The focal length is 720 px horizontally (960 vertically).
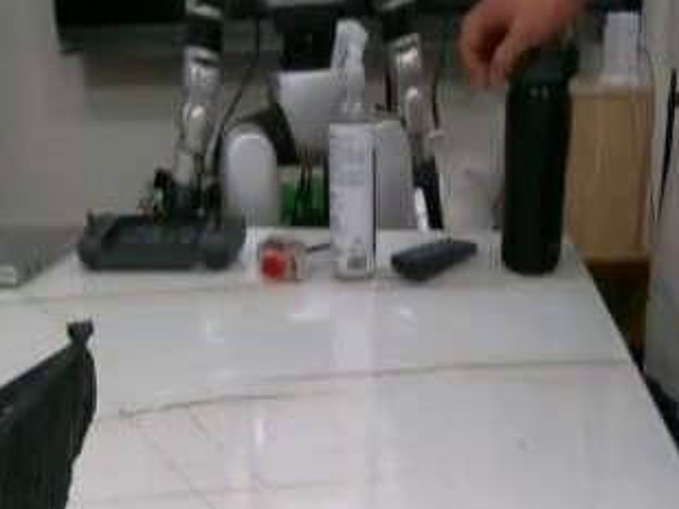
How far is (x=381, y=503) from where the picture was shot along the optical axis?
0.47m

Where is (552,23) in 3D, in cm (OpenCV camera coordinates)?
(22.6, -18.3, 78.7)

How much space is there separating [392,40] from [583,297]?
1.811 feet

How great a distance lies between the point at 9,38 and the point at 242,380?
2570mm

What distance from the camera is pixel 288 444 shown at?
0.53 m

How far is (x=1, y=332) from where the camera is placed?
74.1 centimetres

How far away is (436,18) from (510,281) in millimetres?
1714

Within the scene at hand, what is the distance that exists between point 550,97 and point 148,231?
1.653 feet

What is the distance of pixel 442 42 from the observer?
8.003ft

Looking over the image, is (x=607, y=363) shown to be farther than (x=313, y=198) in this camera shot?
No

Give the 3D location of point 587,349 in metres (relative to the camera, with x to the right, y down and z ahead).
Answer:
(0.231, 0.067, 0.668)

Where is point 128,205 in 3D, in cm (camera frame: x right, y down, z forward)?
(-83.8, -14.4, 282.8)

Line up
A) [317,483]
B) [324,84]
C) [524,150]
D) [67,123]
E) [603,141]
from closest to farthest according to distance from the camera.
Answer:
[317,483], [524,150], [324,84], [603,141], [67,123]

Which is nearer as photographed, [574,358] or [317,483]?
[317,483]

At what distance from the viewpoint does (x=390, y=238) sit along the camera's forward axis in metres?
1.01

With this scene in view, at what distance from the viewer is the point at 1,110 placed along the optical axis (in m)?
2.86

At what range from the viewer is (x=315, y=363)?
0.66 meters

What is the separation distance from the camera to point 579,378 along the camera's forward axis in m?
0.61

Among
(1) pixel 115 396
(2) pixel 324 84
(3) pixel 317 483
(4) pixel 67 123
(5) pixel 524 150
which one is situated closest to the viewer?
(3) pixel 317 483

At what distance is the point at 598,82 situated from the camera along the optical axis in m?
2.27

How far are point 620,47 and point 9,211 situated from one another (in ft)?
7.72

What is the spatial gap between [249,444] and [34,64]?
2612mm

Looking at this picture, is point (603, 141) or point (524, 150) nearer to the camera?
point (524, 150)
